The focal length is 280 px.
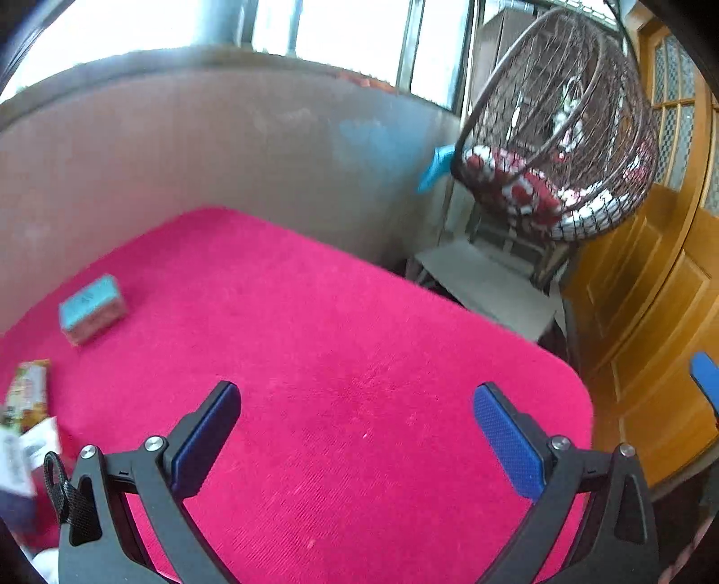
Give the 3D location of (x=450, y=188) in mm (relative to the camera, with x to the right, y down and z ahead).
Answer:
(517, -637, 1381)

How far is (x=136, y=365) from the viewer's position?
171 millimetres

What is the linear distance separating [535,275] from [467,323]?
67.76 inches

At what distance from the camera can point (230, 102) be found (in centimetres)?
33.7

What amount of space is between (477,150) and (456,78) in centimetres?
125.6

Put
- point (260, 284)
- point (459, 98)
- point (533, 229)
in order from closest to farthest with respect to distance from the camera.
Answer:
point (260, 284) → point (533, 229) → point (459, 98)

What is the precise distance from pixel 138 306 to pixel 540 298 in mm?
1285

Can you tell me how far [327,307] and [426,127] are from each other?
46.61 inches

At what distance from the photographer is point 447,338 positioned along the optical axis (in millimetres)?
233

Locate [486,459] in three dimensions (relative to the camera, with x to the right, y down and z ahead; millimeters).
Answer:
(88, 106, 151)

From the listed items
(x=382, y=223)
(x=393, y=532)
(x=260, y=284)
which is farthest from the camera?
(x=382, y=223)

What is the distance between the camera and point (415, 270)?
115.8 centimetres

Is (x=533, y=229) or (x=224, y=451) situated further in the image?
(x=533, y=229)

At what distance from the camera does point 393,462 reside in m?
0.15

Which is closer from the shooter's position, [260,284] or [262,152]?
[260,284]

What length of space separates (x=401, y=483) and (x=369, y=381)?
78 millimetres

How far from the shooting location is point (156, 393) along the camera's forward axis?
0.16 metres

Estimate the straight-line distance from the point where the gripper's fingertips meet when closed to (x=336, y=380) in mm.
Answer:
66

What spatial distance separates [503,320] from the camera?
0.89 m

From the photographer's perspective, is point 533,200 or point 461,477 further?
point 533,200

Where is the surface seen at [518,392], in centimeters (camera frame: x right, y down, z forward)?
(13.5, 7.5, 19.4)

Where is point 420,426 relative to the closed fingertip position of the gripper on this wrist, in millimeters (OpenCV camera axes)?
(43, 49, 40)

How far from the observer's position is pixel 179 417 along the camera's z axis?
0.493 ft

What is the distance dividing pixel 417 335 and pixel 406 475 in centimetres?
12.0

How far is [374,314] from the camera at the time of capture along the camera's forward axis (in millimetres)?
246

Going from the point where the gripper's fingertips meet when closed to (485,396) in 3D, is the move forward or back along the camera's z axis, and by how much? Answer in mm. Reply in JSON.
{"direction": "back", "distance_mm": 34}

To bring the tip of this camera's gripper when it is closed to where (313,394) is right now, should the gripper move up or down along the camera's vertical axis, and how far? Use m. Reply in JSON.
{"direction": "down", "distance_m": 0.028}
